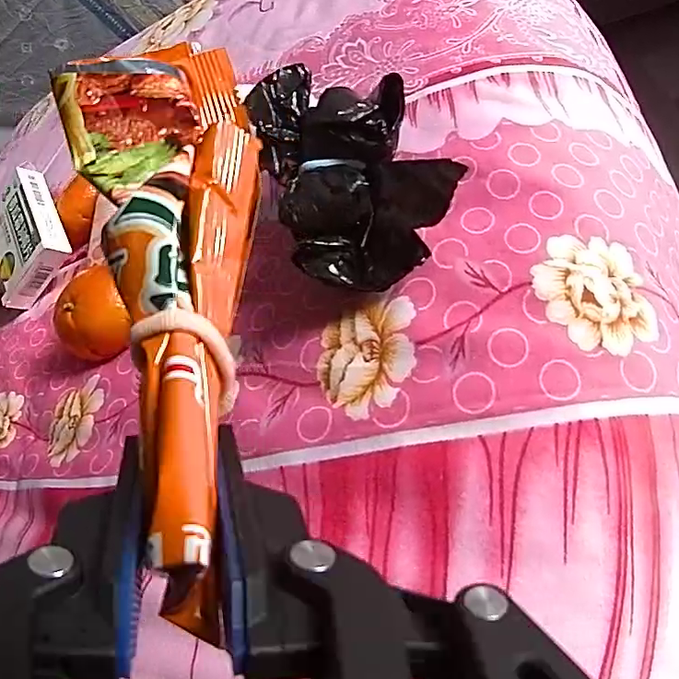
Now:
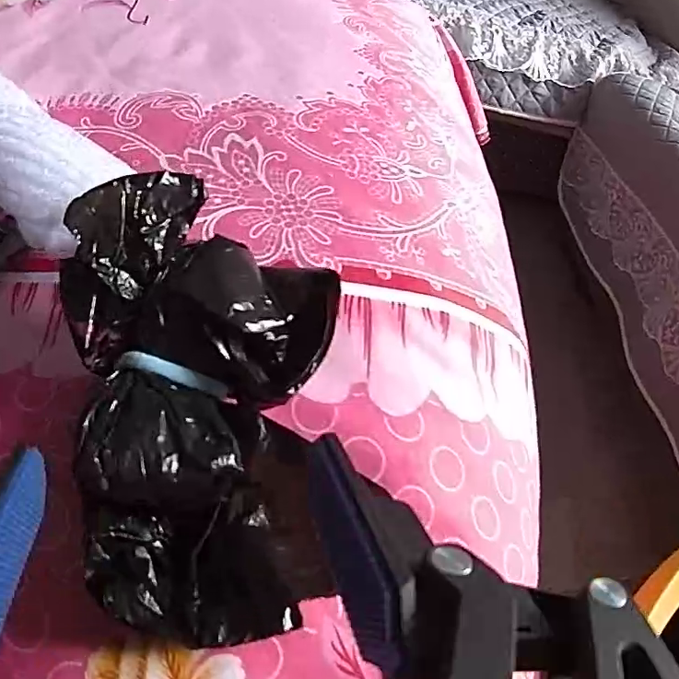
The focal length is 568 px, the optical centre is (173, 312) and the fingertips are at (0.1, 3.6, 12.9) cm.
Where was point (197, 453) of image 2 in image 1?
[341, 185]
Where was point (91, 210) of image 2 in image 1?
[252, 106]
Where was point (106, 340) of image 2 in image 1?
[287, 165]
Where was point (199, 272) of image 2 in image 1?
[320, 108]
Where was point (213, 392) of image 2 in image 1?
[348, 161]
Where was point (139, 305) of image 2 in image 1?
[300, 141]
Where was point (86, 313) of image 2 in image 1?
[272, 158]
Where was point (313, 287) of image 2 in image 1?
[385, 84]
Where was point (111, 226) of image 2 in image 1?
[265, 108]
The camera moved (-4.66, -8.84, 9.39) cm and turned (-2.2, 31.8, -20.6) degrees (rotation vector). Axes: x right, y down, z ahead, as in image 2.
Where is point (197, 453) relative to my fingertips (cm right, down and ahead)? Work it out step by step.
In image 1: (341, 185)
Lens distortion: small
Corrected for the turn = (341, 185) rotated by (2.2, -31.8, 20.6) degrees = (62, 175)
Disparity in y = 175 - 453 = -278 px
Pixels from centre = 175 - 312 = -137 px
Depth = (focal length * move down - pixels from centre * move ahead) / disparity = (568 * (-8.84) - (-137) * 9.39) / (-278) = (-5021.12 - (-1286.43)) / (-278) = -3734.69 / (-278) = 13.4 cm
Right of the camera = (x - centre x) * depth / focal length = (197 - 173) * 13.4 / 568 = 0.6 cm
Down from the camera = (y - centre y) * depth / focal length = (453 - 312) * 13.4 / 568 = 3.3 cm
Offset = (right, down, depth) - fingertips = (0.6, 3.3, 13.4) - (0.1, 3.6, 12.9) = (0.5, -0.3, 0.5) cm
If I closed now, would that point be between the fingertips? maybe
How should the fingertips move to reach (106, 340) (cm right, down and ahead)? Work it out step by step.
In image 1: (287, 165)
Lens distortion: small
Corrected for the turn = (287, 165) rotated by (2.2, -31.8, 20.6) degrees = (20, 131)
Disparity in y = 131 - 340 = -209 px
Pixels from centre = 131 - 312 = -181 px
Depth = (focal length * move down - pixels from centre * move ahead) / disparity = (568 * (-8.84) - (-181) * 9.39) / (-209) = (-5021.12 - (-1699.59)) / (-209) = -3321.53 / (-209) = 15.9 cm
Right of the camera = (x - centre x) * depth / focal length = (106 - 173) * 15.9 / 568 = -1.9 cm
Down from the camera = (y - centre y) * depth / focal length = (340 - 312) * 15.9 / 568 = 0.8 cm
Offset = (right, down, depth) - fingertips = (-1.9, 0.8, 15.9) - (0.1, 3.6, 12.9) = (-2.0, -2.8, 3.0) cm
If I closed now, would that point be between the fingertips? no
